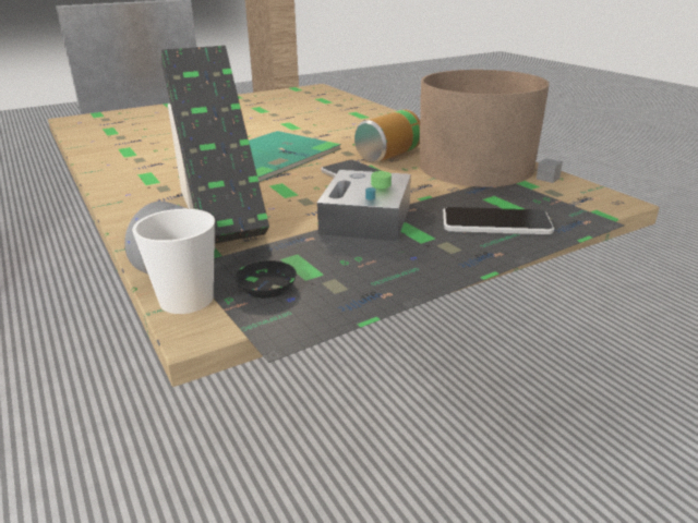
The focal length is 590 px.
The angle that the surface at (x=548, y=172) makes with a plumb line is 1 deg.
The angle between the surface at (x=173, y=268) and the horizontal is 82 deg.
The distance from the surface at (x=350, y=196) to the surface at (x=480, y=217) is 180 mm.
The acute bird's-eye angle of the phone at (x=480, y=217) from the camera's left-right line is 6 deg.
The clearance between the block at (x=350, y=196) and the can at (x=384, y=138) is 154 mm.
